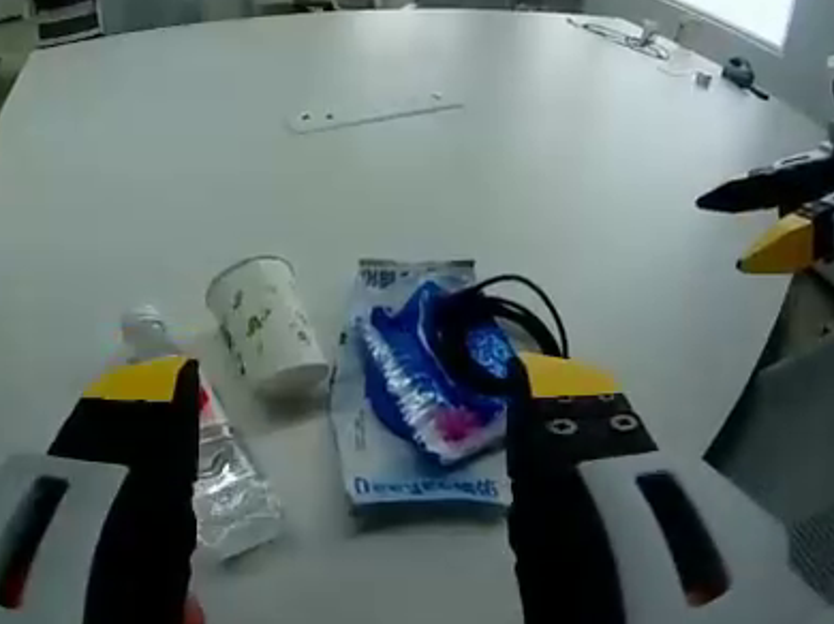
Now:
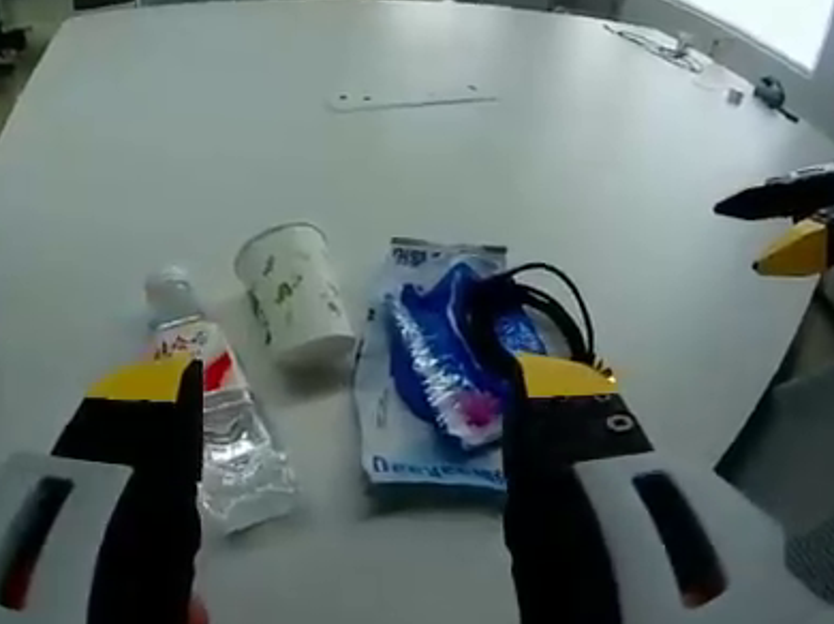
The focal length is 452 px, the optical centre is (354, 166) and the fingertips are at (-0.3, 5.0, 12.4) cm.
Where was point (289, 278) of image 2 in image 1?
[258, 312]
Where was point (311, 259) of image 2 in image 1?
[278, 291]
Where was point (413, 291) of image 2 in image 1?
[383, 313]
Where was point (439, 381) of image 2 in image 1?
[414, 400]
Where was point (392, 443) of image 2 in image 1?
[372, 464]
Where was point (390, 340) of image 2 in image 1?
[363, 363]
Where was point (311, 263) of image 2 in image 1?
[278, 295]
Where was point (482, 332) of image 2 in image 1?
[454, 348]
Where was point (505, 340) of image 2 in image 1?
[478, 354]
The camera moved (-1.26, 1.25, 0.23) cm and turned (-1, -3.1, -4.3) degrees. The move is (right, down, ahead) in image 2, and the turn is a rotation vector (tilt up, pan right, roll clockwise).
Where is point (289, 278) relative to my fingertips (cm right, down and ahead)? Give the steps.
Same point in image 1: (258, 312)
Lens distortion: too large to triangulate
Estimated depth ~ 26.4 cm
Right of the camera ~ -3.9 cm
Down from the camera ~ 6.8 cm
From the fingertips = (right, down, depth) - fingertips = (-3.9, 6.8, 26.4) - (-0.3, 5.0, 12.4) = (-3.6, 1.8, 14.0) cm
Would closing now pinch that exact spot? no
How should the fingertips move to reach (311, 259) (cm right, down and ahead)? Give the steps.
Same point in image 1: (278, 291)
Lens distortion: too large to triangulate
Estimated depth ~ 27.5 cm
Right of the camera ~ -2.7 cm
Down from the camera ~ 5.8 cm
From the fingertips = (right, down, depth) - fingertips = (-2.7, 5.8, 27.5) - (-0.3, 5.0, 12.4) = (-2.4, 0.8, 15.1) cm
Would closing now pinch that exact spot? no
